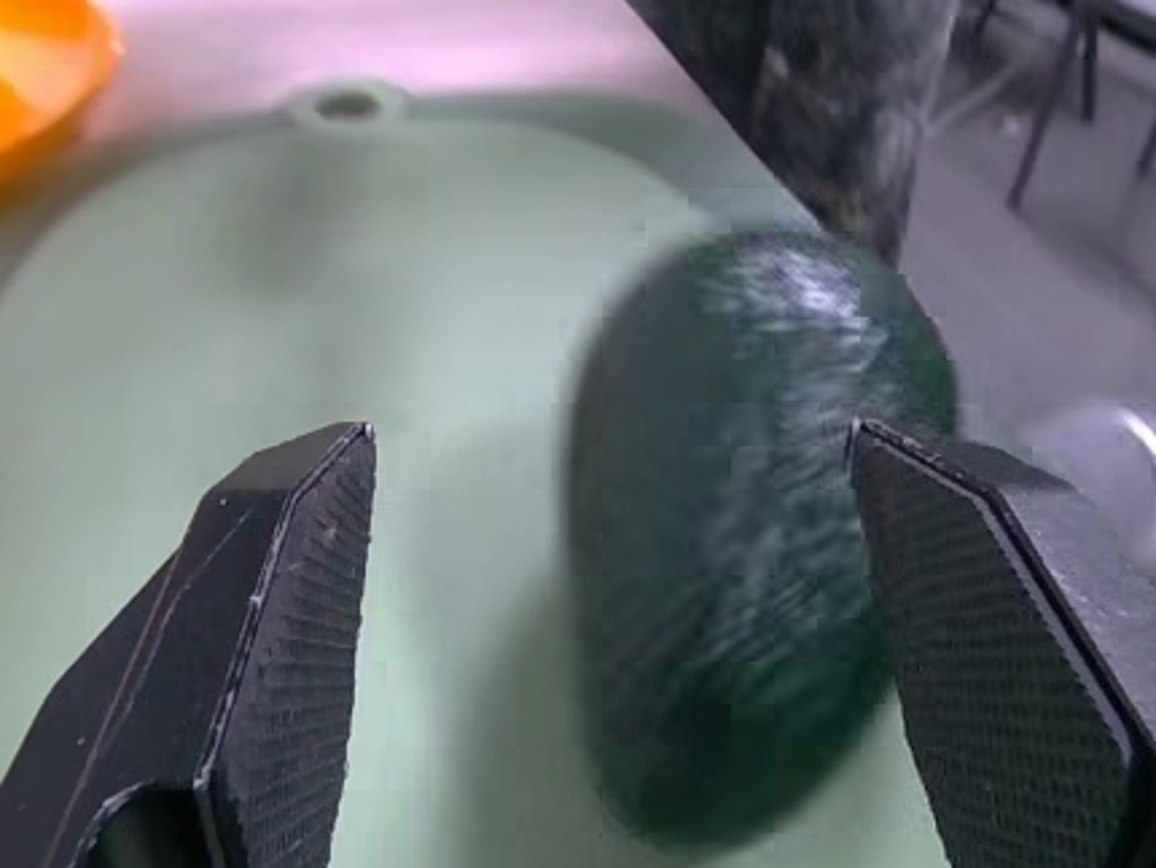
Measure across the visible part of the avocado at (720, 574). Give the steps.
True size ≈ 8.7 cm
Edges: (650, 836), (814, 232)
Apparent size = sqrt((814 - 650)^2 + (836 - 232)^2) = 626 px
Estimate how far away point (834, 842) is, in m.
0.13
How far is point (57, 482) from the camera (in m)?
0.19
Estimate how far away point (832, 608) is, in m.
0.12
